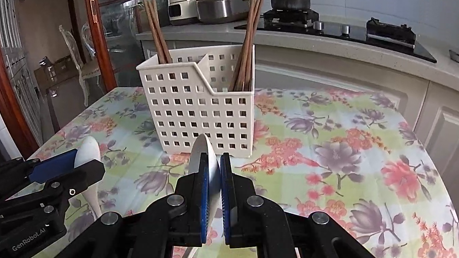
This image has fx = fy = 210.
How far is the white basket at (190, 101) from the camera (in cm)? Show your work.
Physical size: about 14.2 cm
Edge pixels: (147, 101), (253, 101)
Size in pixels = 253 - 147 = 106 px
Distance from the camera = focal length * physical size / size in pixels = 210 * 14.2 / 106 = 28.1 cm
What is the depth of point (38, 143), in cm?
139.4
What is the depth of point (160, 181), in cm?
27.6
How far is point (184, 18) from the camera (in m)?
1.241
